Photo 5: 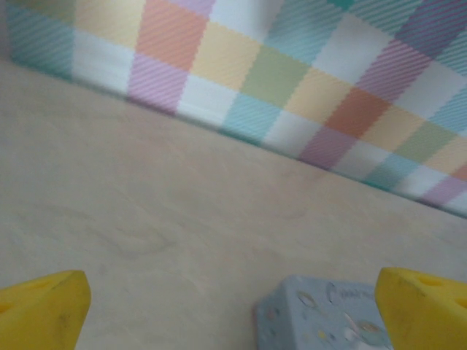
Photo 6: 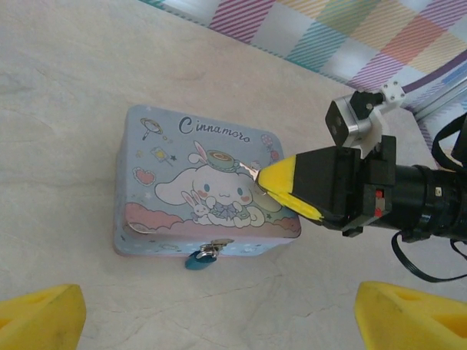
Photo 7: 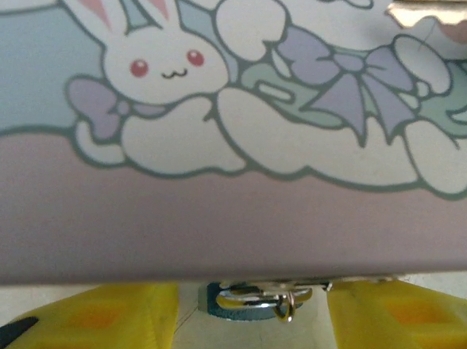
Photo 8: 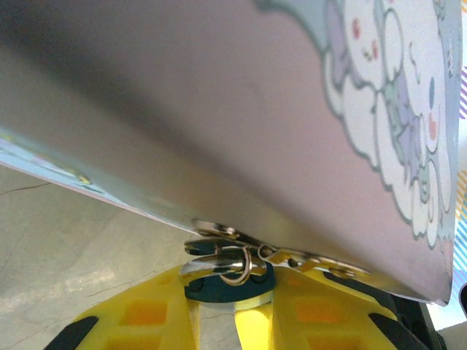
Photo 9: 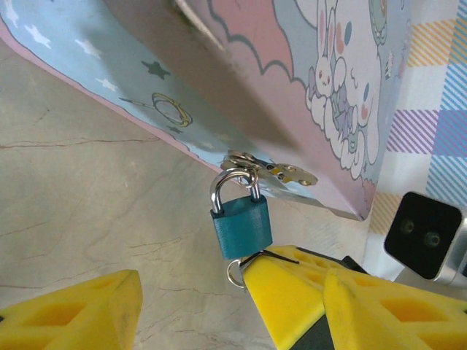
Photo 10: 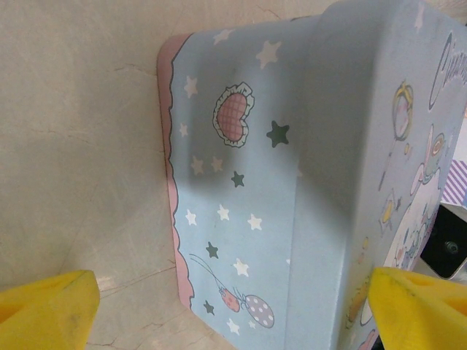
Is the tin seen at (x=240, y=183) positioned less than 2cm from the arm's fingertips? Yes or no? No.
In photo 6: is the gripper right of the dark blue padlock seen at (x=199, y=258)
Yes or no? Yes.
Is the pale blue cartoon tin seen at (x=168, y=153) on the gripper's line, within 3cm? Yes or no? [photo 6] No.
